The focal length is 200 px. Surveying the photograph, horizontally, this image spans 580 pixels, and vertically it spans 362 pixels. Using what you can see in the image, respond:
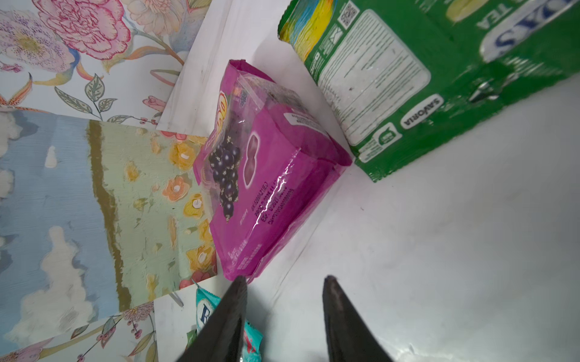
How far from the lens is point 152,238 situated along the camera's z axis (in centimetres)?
25.0

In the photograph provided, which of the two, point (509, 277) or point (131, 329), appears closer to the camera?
point (509, 277)

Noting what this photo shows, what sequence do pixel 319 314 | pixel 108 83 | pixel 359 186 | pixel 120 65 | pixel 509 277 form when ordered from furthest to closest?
pixel 108 83
pixel 120 65
pixel 319 314
pixel 359 186
pixel 509 277

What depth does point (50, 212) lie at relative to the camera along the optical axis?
19.1 cm

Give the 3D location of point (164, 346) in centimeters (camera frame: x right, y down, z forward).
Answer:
(-29.5, 41.3, 50.8)

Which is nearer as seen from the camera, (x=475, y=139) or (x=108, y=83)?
(x=475, y=139)

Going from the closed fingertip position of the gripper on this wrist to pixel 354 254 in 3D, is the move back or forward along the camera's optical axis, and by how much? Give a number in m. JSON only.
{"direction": "forward", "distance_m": 0.066}

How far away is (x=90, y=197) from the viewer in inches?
8.40

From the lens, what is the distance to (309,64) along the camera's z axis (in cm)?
16.5

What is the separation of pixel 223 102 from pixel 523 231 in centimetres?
22.7

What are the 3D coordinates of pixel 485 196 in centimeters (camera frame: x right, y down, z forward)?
(10.9, 1.3, 10.9)

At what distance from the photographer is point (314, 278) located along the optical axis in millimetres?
186

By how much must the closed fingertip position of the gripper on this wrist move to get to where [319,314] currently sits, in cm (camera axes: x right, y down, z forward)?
(3.4, 7.1, 8.8)

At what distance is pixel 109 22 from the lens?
377mm

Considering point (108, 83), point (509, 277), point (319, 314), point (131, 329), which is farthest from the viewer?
point (131, 329)

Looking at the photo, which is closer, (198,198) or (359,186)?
(359,186)

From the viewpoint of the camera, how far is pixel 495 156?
0.106 metres

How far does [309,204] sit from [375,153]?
5.5cm

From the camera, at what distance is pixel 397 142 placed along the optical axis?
12.7 centimetres

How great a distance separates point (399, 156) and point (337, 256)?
0.091 meters

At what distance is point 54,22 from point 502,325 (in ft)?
2.152

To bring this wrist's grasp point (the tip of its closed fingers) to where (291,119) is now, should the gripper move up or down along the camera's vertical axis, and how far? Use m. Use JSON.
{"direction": "up", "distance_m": 0.084}

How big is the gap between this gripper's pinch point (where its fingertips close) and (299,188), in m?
0.055

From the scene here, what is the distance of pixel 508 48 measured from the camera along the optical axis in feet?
0.300

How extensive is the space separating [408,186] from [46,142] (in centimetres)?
32.1

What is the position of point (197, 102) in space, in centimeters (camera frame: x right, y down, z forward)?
(-15.9, -12.1, 38.0)

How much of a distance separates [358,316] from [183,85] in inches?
19.03
